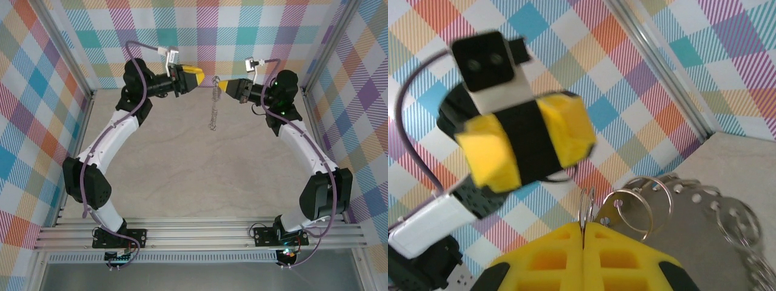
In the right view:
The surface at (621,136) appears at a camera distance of 31.9 in.
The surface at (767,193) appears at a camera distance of 20.1 in.
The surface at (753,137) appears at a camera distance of 26.0 in.
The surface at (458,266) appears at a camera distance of 17.1 in.
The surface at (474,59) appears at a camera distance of 7.2 in.
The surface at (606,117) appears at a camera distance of 31.0 in.
